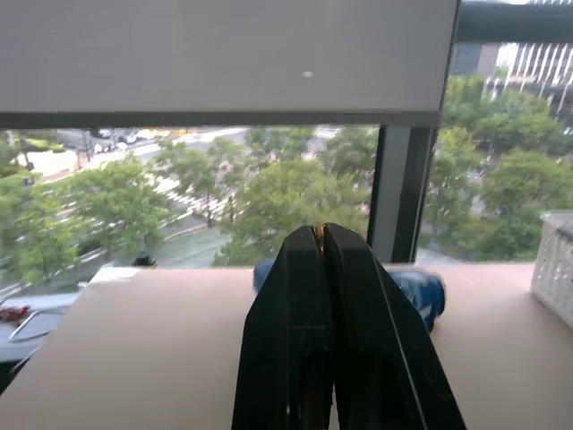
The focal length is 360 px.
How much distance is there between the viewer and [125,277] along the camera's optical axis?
0.541 meters

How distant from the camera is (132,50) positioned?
505 mm

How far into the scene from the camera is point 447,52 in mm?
539

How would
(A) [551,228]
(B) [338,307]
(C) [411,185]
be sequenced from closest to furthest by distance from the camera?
(B) [338,307]
(A) [551,228]
(C) [411,185]

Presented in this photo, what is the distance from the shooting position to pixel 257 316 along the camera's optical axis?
0.068 metres

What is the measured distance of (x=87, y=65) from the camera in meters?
0.510

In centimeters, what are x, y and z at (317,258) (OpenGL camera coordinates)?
(0.7, -0.9, -7.9)

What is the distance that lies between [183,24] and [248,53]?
9.6 centimetres

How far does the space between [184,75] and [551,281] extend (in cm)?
58.3

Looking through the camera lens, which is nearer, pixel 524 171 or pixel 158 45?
pixel 158 45

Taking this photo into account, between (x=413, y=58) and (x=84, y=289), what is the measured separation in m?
0.594

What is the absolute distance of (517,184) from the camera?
85.5 cm

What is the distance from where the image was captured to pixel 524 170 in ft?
2.792

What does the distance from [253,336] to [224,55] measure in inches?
20.57

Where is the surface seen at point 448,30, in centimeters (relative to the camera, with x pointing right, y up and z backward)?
(24.5, 28.2, -52.9)

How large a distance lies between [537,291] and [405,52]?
1.299 feet

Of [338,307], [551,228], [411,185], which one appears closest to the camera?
[338,307]

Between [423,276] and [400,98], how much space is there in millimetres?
290

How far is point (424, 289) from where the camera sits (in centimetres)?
40.5

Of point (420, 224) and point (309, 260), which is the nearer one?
point (309, 260)

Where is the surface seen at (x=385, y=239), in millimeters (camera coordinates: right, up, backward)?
(237, -52, -846)

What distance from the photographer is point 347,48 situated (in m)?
0.521
